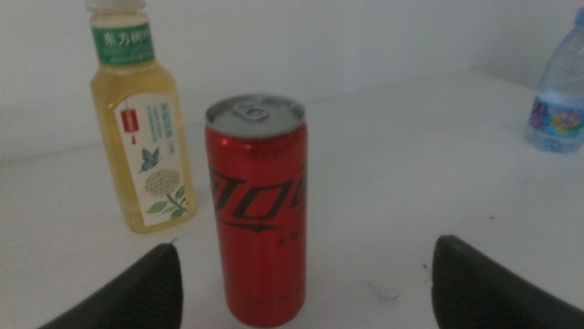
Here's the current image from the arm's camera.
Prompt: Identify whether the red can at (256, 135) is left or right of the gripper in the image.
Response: left

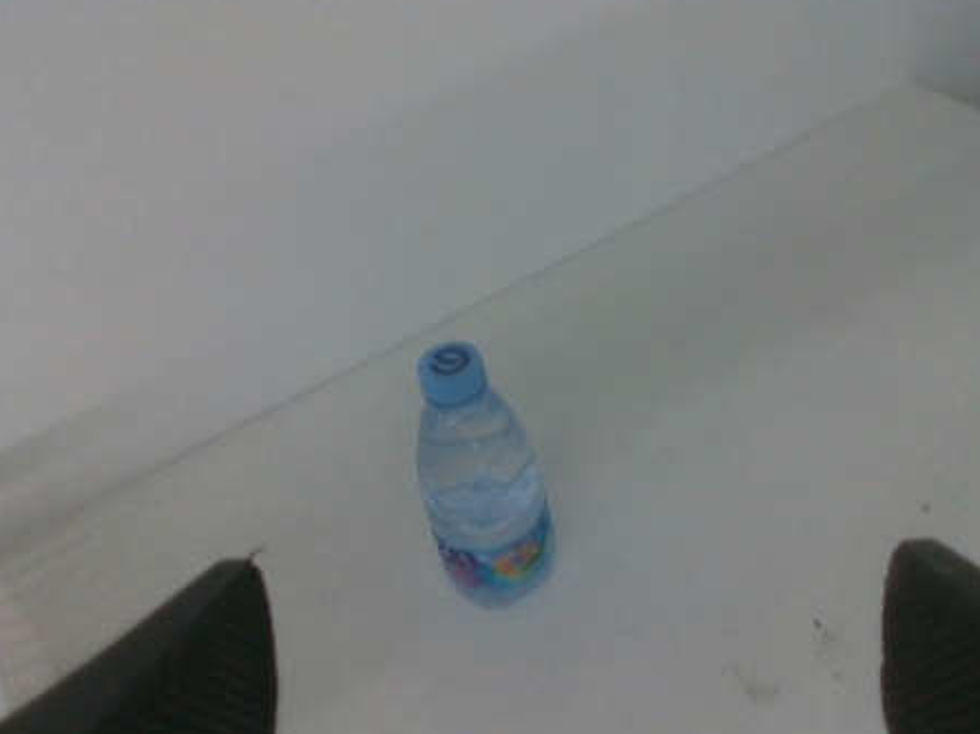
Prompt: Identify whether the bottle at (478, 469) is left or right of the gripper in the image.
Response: left

